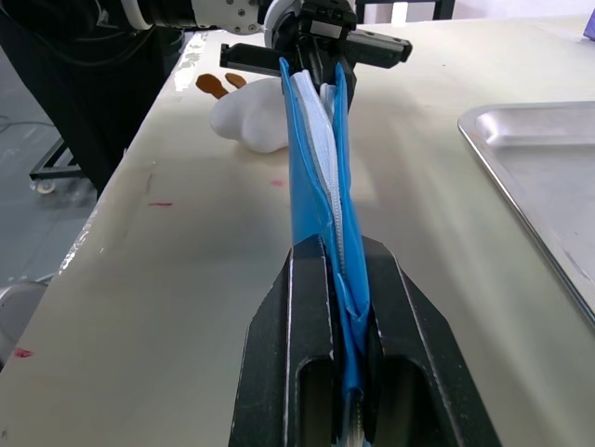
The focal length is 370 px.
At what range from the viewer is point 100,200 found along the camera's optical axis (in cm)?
25.1

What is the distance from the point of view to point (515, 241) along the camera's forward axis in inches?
8.18

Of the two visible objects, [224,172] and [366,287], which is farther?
[224,172]

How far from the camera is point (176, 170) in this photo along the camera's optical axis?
28.0cm

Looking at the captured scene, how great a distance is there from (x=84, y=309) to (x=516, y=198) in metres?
0.253

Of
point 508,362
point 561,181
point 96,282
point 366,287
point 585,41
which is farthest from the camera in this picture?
point 585,41

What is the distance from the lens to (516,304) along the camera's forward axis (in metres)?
0.174

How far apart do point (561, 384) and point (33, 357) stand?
0.743 ft

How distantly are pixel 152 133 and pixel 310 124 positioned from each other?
248mm

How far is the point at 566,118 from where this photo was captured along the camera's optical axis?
0.282m

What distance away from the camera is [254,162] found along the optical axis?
0.284 metres

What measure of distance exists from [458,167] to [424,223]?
77mm

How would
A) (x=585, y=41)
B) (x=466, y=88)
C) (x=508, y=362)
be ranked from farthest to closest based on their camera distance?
(x=585, y=41) > (x=466, y=88) > (x=508, y=362)

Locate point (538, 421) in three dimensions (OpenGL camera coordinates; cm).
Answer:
(9.1, -7.6, -13.4)

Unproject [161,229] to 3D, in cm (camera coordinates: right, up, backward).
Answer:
(-8.5, -0.6, -22.8)

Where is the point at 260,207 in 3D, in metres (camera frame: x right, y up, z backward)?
(-0.024, 0.008, -0.242)

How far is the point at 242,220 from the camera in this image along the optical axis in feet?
0.764

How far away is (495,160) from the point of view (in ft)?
0.814

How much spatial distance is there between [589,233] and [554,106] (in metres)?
0.118

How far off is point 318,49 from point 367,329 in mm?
190

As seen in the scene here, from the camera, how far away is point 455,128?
12.53 inches

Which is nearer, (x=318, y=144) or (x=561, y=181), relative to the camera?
(x=318, y=144)

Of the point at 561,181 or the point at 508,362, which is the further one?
the point at 561,181
